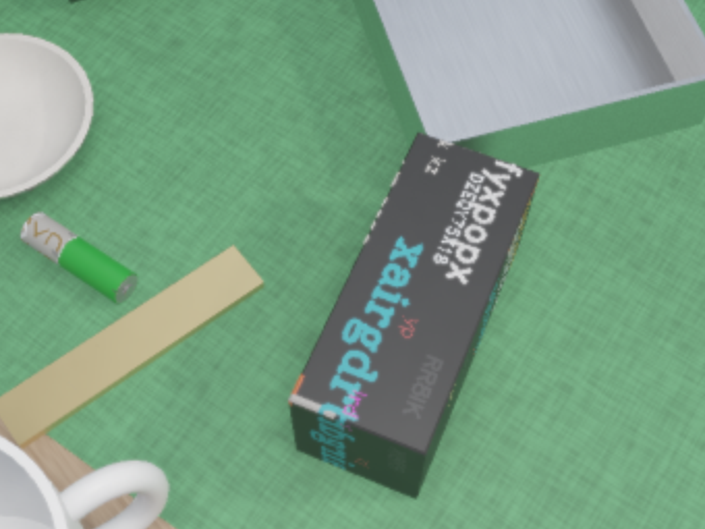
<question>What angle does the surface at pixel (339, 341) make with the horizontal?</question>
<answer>0°</answer>
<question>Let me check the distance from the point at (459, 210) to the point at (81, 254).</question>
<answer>5.9 inches</answer>
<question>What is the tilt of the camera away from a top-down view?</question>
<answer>29°</answer>
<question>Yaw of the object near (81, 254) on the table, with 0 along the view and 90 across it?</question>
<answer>55°</answer>
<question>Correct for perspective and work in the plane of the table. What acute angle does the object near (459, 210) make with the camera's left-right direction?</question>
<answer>67°</answer>
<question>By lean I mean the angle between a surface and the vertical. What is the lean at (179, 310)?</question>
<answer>90°</answer>
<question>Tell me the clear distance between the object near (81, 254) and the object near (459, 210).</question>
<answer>3.4 inches</answer>
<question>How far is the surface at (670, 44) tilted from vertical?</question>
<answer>1°</answer>
